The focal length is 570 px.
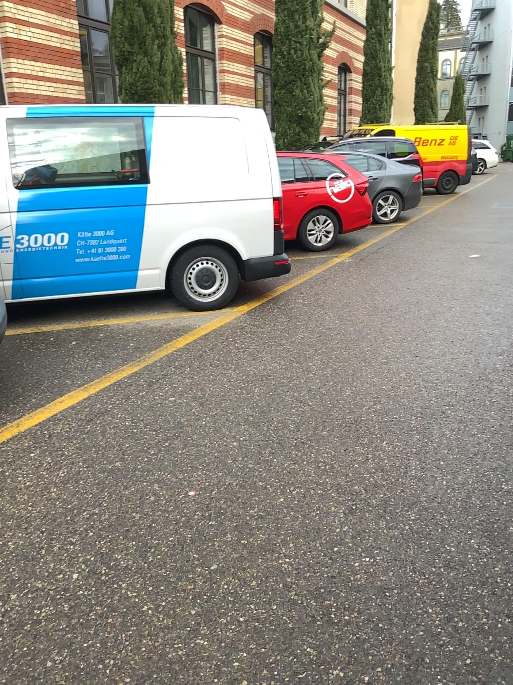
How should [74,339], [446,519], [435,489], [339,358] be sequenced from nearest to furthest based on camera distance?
[446,519]
[435,489]
[339,358]
[74,339]

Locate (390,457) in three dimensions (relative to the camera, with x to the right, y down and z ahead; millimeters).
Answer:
(690, 627, 2914)

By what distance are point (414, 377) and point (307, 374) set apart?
73 cm

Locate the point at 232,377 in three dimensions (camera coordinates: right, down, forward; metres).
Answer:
(-0.16, 0.29, 3.95)

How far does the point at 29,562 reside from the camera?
2227 millimetres

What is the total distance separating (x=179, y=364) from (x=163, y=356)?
222 millimetres

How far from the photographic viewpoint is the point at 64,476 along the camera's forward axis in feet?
9.18

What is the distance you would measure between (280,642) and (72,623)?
2.33 feet

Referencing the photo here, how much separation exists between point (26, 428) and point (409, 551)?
2.21 m

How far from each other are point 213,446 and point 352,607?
126 cm

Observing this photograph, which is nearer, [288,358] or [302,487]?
[302,487]

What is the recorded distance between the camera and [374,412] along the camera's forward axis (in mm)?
3412

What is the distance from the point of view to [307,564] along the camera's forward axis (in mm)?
2176

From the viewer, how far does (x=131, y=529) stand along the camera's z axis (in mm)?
2393

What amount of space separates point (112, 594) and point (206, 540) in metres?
0.42

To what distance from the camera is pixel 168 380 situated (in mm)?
3926

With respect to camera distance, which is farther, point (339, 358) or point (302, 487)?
point (339, 358)

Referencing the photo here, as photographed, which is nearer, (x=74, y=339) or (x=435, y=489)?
(x=435, y=489)

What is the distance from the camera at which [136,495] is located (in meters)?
2.64

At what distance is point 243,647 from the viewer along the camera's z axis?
1.82 metres

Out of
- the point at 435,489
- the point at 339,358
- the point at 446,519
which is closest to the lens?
the point at 446,519

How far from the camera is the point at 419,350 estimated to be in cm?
434

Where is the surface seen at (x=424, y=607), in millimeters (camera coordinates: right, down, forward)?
(588, 943, 1973)
